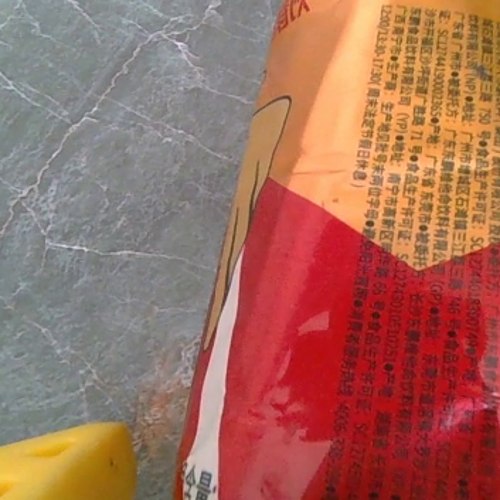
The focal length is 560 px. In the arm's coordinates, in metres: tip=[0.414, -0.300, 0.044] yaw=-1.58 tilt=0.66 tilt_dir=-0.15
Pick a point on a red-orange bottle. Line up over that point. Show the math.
Red-orange bottle: pixel (424, 327)
Where the gripper would land: (340, 451)
Error right in the picture ≈ 0.007 m
Error up in the picture ≈ 0.019 m
Picture right, in the arm's axes = (cos(yaw), sin(yaw)) = (cos(-1.58), sin(-1.58)) = (-0.009, -1.000)
Picture up, in the arm's axes = (-sin(yaw), cos(yaw)) = (1.000, -0.009)
Move = error right × picture right + error up × picture up = 0.007 × (-0.009, -1.000) + 0.019 × (1.000, -0.009) = (0.019, -0.007) m
Target = tip + move = (0.414, -0.300) + (0.019, -0.007) = (0.433, -0.307) m
Distance to move = √(0.019² + (-0.007)²) = 0.02025 m
Lined up before the move (within 0.02 m)? 0.02025 ≥ 0.02, so no
